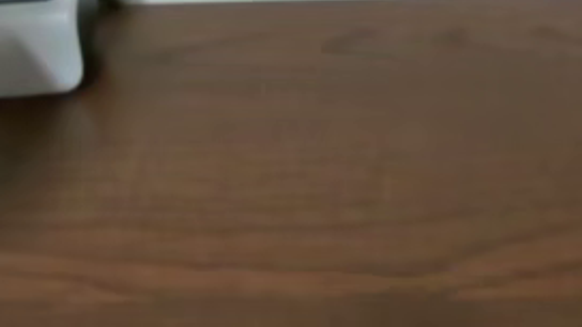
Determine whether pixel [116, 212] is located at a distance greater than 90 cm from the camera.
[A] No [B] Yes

[A]

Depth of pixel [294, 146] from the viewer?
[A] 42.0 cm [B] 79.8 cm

[A]

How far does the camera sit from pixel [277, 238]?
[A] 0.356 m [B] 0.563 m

[A]

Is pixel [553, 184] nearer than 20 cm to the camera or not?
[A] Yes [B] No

[B]

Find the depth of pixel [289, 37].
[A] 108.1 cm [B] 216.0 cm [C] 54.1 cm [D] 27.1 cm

[C]

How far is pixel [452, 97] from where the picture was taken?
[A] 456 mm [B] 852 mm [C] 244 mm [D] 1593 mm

[A]

